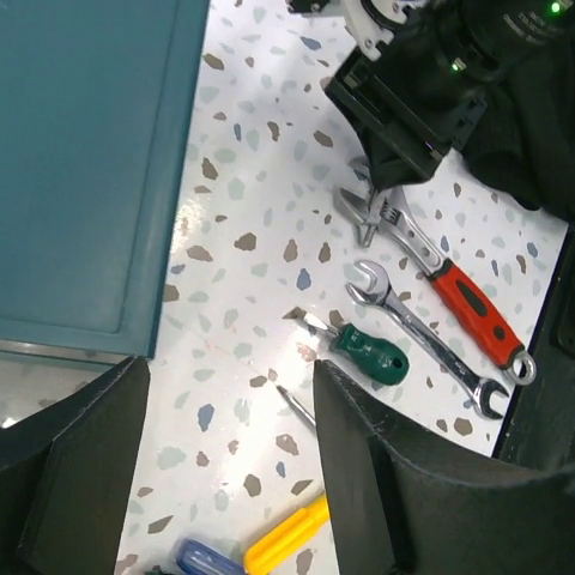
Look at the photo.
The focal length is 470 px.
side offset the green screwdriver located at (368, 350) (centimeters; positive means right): +9.6
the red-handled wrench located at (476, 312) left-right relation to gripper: right
